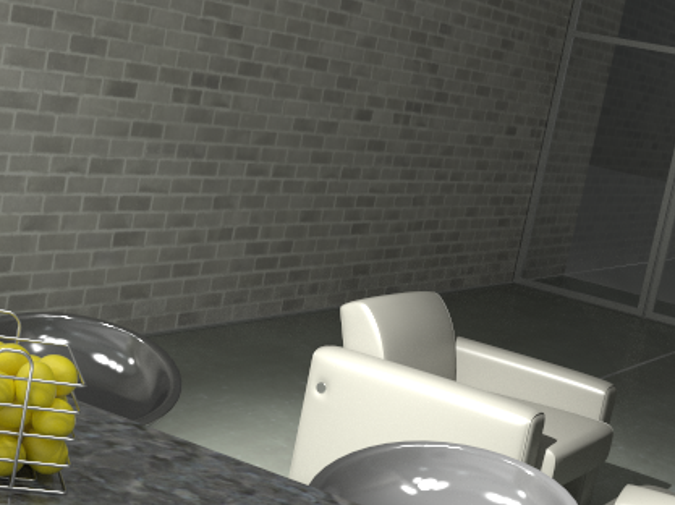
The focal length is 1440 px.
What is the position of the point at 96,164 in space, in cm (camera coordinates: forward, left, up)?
(641, 109, 40)

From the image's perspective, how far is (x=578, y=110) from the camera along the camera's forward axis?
11.2 metres

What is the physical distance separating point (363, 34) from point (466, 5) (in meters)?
1.41

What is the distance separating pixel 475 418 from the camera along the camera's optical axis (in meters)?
4.75

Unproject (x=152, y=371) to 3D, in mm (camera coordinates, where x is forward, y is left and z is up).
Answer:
(2866, 371, -239)

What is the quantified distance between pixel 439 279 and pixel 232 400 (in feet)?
13.8

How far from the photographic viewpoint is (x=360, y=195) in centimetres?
880

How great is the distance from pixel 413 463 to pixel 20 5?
147 inches

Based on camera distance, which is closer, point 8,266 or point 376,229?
point 8,266

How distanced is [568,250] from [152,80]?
544 centimetres

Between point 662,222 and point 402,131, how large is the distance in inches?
110

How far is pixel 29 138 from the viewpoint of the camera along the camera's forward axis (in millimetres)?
5964

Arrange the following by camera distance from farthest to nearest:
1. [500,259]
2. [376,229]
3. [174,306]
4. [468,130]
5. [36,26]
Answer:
1. [500,259]
2. [468,130]
3. [376,229]
4. [174,306]
5. [36,26]

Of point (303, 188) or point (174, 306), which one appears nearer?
point (174, 306)

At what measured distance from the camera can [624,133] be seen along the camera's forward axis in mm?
11088

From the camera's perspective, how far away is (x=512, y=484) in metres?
2.50

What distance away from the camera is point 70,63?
608 cm

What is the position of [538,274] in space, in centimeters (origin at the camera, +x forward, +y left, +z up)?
(1145, -158, -17)

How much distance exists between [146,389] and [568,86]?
8.85 metres

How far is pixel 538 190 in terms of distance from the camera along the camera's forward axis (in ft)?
37.4

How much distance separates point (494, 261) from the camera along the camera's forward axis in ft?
36.4

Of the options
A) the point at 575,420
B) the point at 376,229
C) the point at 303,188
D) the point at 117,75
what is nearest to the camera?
the point at 575,420

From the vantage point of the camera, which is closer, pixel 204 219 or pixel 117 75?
pixel 117 75
